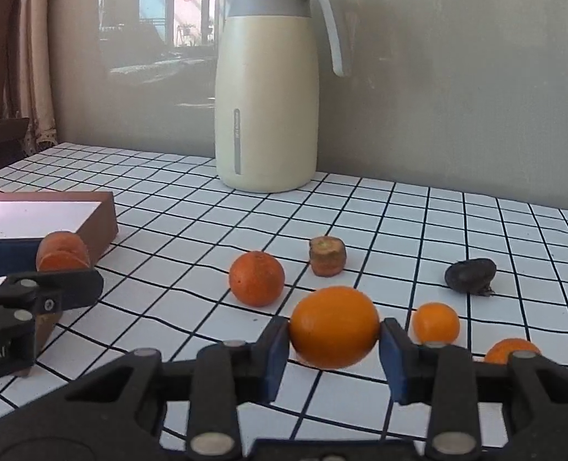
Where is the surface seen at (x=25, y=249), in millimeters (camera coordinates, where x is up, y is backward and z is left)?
(-9, -177, 131)

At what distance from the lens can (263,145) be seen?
0.471m

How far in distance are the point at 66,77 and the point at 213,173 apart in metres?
0.458

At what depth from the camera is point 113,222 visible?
39.2 cm

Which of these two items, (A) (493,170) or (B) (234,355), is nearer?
(B) (234,355)

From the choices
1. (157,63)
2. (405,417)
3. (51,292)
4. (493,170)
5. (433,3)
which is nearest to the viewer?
(51,292)

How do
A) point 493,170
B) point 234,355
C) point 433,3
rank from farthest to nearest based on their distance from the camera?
point 493,170 → point 433,3 → point 234,355

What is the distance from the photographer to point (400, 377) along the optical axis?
97mm

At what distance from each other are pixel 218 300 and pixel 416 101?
37.8cm

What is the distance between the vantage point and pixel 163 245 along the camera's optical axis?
38.9cm

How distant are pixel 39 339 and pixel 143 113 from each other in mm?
526

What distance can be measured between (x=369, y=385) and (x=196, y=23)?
581 millimetres

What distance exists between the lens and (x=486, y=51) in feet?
1.471

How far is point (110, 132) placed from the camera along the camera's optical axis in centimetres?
73.4

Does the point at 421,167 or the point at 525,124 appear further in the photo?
the point at 421,167

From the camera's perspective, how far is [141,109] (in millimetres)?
686

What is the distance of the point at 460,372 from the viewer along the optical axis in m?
0.078

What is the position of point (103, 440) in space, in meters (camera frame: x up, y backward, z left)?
(-0.033, -0.055, 0.030)

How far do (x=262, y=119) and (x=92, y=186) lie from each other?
0.264m

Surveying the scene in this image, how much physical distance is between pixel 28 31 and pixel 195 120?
45.7cm

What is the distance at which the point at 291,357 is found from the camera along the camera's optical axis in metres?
0.257

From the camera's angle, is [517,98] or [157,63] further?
[157,63]

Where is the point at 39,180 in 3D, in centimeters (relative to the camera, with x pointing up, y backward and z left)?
(7.7, -56.0, 38.7)
